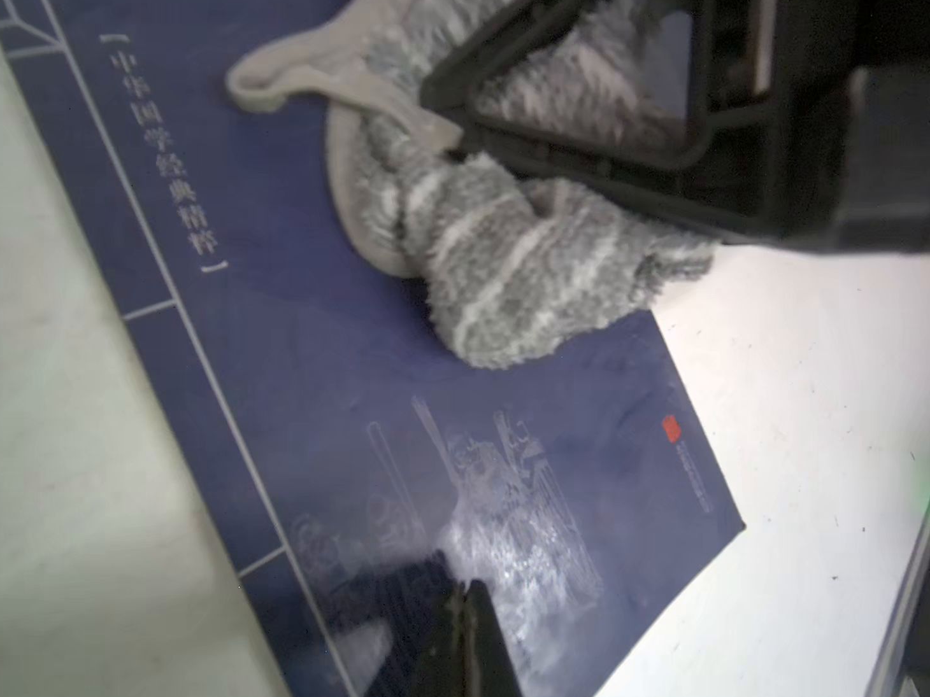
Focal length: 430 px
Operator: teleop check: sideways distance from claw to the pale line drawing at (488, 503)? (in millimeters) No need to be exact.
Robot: From here, 5 mm right.
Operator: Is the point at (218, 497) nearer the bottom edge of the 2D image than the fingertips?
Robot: No.
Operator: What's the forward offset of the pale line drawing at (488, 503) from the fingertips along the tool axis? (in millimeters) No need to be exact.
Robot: 22 mm more.
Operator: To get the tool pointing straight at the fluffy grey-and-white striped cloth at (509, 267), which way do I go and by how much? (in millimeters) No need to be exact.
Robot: Translate 9 mm right and 63 mm up.
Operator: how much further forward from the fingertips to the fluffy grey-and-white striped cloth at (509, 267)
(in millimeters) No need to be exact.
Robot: About 29 mm along the axis.
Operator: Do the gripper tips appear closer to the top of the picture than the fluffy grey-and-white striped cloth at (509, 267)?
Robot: No.
